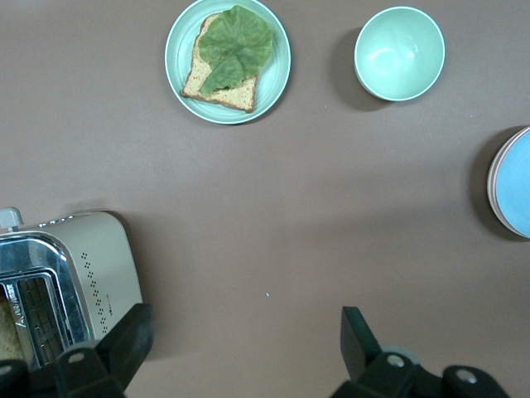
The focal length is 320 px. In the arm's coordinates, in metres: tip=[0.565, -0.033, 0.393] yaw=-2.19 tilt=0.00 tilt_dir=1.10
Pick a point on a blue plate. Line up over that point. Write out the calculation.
Blue plate: pixel (273, 79)
Going straight down, the gripper lands at: (262, 218)
Gap right in the image ≈ 0.023 m
Gap up in the image ≈ 0.229 m
Image right, in the arm's axes = (cos(yaw), sin(yaw)) = (cos(-2.19), sin(-2.19)) = (-0.580, -0.814)
Image up, in the arm's axes = (-sin(yaw), cos(yaw)) = (0.814, -0.580)
Move = gap right × image right + gap up × image up = 0.023 × (-0.580, -0.814) + 0.229 × (0.814, -0.580) = (0.173, -0.152) m
Target = tip + move = (0.565, -0.033) + (0.173, -0.152) = (0.738, -0.185) m
Distance to move = √(0.173² + (-0.152)²) = 0.230 m
Lined up before the move (within 0.02 m)? 0.230 ≥ 0.02, so no
